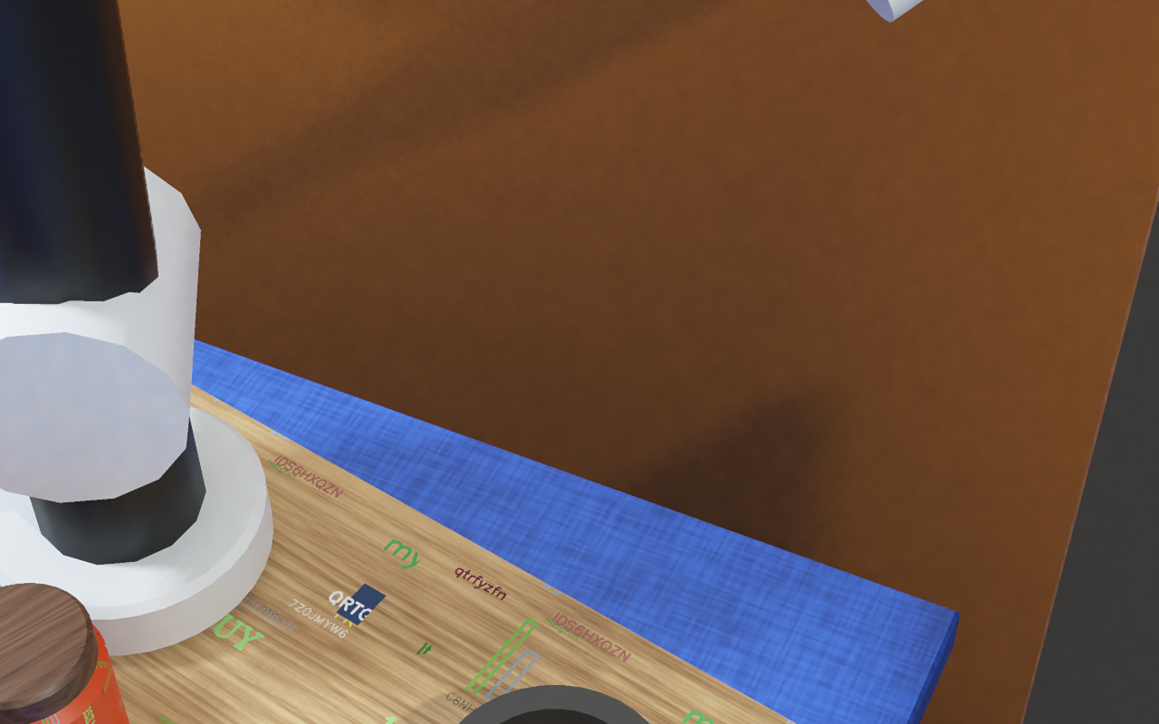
1. please estimate depth for the spot at pixel column 745, row 229
125.3 centimetres, roughly.
2. What's the distance to the spot at pixel column 1156, row 509 from the camera position?
About 182.3 centimetres.
3. Quick one: depth of the spot at pixel column 136, row 444?
82.7 centimetres.
4. Estimate depth: the spot at pixel column 59, row 585.
I'd say 89.7 centimetres.
5. The spot at pixel column 146, row 565: less than 200 centimetres from camera?
yes
6. How far back from the lens is the spot at pixel column 30, row 444?
Close to 82.1 centimetres.
7. distance camera the spot at pixel column 854, row 660
Roughly 90.7 centimetres from the viewpoint.
